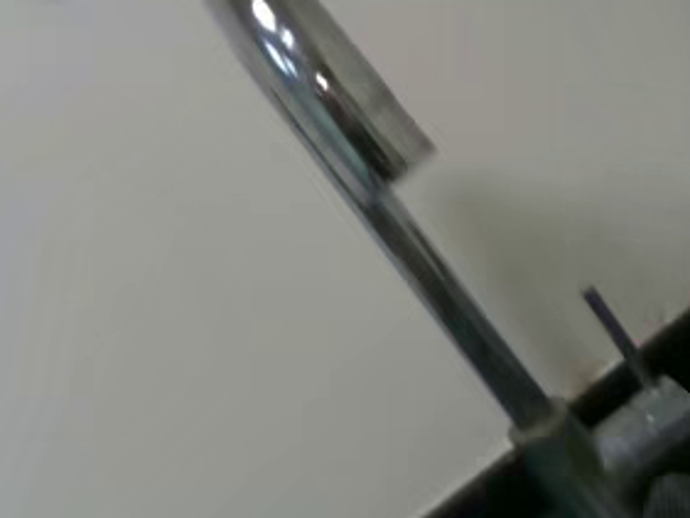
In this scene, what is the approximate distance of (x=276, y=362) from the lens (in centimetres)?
42.8

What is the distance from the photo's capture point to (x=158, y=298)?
0.41 meters

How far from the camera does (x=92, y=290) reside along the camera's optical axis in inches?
15.96

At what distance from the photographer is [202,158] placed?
1.337ft

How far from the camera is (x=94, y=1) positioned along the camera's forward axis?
0.38 m

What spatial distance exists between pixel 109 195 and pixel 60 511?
170mm

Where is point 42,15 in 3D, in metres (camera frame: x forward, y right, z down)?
(0.379, -0.150, -0.121)

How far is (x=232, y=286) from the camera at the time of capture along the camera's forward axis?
0.42m

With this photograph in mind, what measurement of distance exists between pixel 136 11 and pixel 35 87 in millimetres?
63

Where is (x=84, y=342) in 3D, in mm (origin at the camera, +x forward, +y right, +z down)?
(409, -136, 44)

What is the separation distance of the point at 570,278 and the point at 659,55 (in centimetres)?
13.1

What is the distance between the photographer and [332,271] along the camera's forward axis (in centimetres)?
42.9

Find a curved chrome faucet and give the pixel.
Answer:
(374, 190)

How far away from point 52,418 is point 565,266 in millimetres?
290

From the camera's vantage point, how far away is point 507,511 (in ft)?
1.43
